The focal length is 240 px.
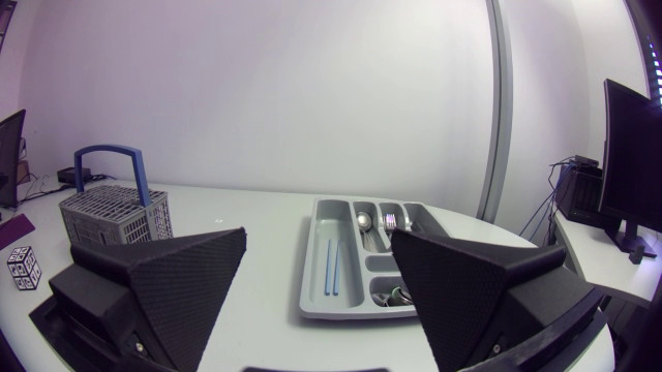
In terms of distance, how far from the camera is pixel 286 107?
0.755 m

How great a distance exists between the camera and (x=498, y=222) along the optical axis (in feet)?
2.855

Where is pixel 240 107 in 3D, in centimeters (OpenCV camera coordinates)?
(-27.7, -22.6, 75.0)

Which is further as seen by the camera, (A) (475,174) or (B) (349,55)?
(A) (475,174)

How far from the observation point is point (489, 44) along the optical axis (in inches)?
27.38

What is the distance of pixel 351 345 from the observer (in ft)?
0.740

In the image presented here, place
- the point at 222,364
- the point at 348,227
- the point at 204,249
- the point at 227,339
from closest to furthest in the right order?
the point at 204,249 → the point at 222,364 → the point at 227,339 → the point at 348,227

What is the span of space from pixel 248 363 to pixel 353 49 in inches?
33.13

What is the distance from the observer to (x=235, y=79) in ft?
2.375

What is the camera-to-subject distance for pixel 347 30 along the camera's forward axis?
69.3 centimetres

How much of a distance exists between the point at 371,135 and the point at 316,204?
1.195ft

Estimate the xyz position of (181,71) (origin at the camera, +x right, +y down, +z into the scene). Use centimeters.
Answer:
(-52.2, -38.2, 70.5)

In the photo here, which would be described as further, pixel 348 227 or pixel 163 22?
pixel 163 22

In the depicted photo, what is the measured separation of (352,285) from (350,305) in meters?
0.046

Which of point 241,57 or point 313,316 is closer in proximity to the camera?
point 313,316

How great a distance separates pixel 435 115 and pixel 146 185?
87.3 centimetres

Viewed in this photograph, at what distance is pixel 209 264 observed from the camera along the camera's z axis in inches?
2.62

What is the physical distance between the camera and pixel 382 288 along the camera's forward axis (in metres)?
0.311

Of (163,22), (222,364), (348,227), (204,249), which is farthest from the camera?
(163,22)

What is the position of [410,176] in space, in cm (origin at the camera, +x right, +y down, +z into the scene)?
(32.5, 0.8, 82.4)

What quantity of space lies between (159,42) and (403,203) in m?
1.051

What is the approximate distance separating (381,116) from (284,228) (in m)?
0.495

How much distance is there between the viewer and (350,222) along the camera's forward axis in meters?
0.507
